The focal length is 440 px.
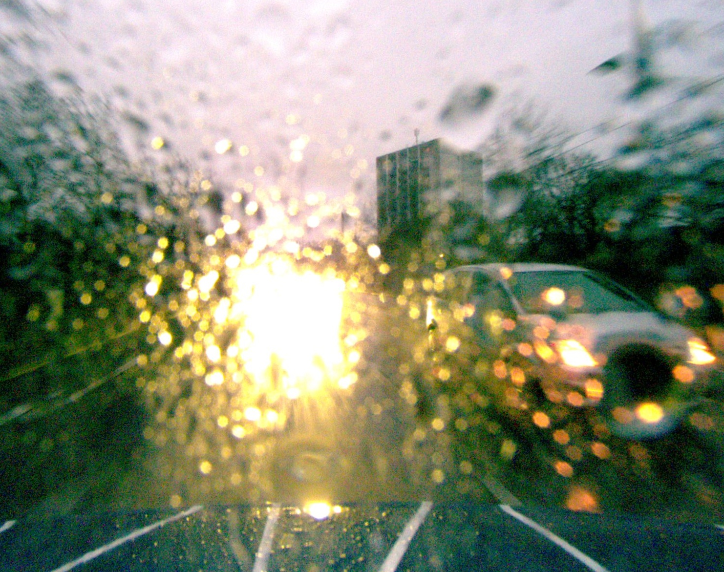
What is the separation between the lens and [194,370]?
24.9ft

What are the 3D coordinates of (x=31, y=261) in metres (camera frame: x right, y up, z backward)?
(-16.42, 1.22, -19.46)

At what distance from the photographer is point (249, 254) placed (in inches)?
2417

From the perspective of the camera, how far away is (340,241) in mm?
44744

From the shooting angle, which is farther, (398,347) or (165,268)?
(165,268)

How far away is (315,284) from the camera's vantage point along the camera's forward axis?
34637mm

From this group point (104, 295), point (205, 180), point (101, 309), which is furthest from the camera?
point (205, 180)

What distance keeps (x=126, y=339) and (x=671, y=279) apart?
4162 cm

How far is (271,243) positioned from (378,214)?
27.7 m

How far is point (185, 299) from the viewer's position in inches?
1007

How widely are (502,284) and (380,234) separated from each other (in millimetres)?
28522

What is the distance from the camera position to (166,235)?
33268 mm

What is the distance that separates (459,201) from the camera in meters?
47.0

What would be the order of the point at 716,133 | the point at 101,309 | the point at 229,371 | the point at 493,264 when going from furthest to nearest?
the point at 493,264 > the point at 716,133 > the point at 101,309 > the point at 229,371

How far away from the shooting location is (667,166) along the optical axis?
37695 mm

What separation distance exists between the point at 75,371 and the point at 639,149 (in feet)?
43.2

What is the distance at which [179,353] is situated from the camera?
30.5 ft

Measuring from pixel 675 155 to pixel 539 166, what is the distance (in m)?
25.1

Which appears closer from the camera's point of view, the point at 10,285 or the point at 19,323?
the point at 19,323

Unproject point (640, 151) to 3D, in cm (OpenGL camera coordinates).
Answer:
(620, 310, -1157)

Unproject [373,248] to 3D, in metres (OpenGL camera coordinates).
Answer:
(1.45, 6.28, -76.81)

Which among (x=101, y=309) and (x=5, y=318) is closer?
(x=5, y=318)

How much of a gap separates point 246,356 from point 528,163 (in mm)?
11989
